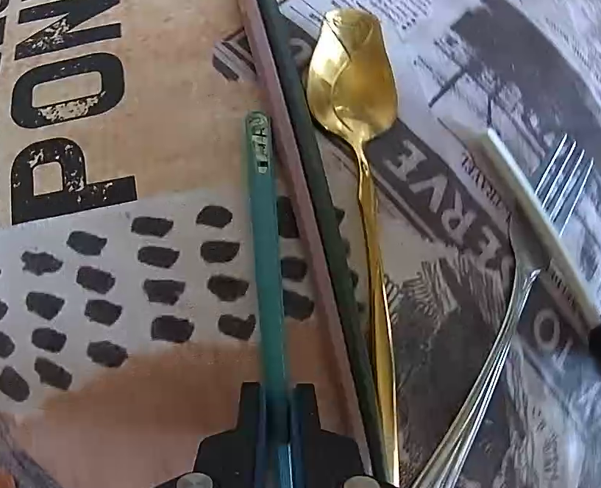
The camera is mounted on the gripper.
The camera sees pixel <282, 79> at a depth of 148 millimeters.
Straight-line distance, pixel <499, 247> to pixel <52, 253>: 148 millimeters.
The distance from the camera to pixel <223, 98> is 143 millimeters.
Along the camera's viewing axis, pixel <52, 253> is 119 millimeters out.
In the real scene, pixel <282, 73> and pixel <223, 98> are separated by 23 millimeters, point to point.
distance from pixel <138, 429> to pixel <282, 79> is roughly 120 millimeters
